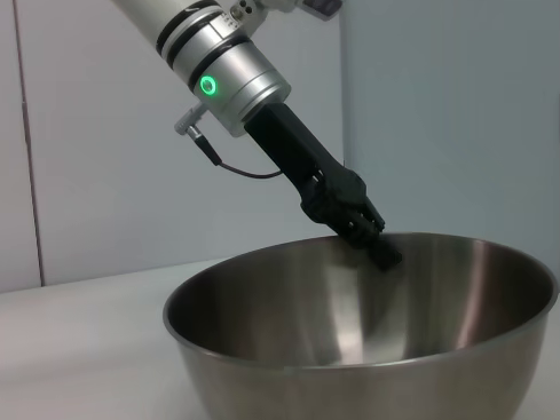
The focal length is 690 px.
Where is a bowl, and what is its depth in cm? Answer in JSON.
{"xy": [404, 378], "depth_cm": 27.9}
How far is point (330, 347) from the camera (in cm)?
46.5
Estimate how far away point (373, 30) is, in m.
0.882
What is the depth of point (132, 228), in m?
0.832
